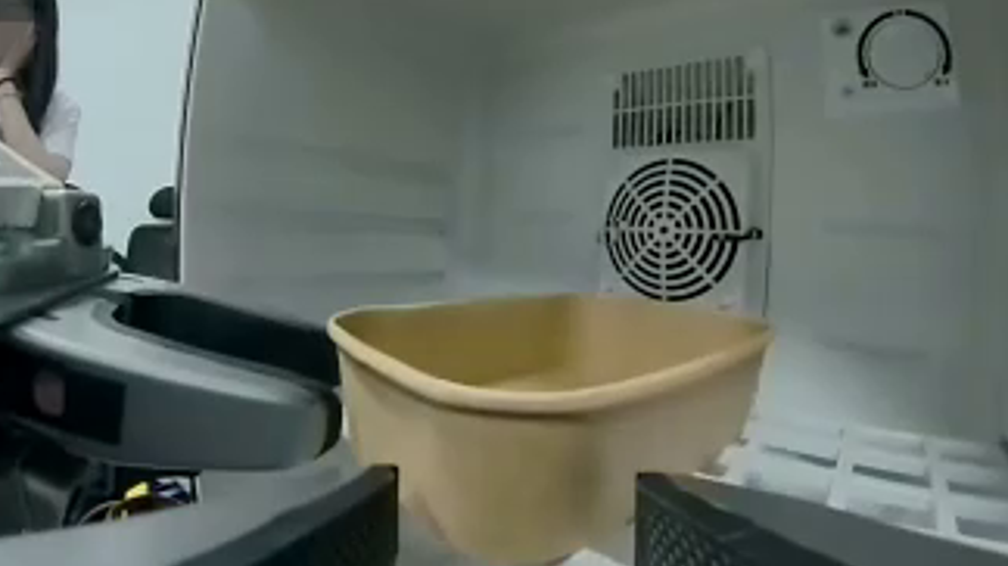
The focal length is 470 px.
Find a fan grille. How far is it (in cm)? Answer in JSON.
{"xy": [676, 231], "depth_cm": 25.2}
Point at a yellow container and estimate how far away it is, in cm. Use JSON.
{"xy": [518, 418], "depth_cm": 9.5}
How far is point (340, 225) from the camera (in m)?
0.296
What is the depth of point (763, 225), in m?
0.229
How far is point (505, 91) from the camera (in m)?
0.348
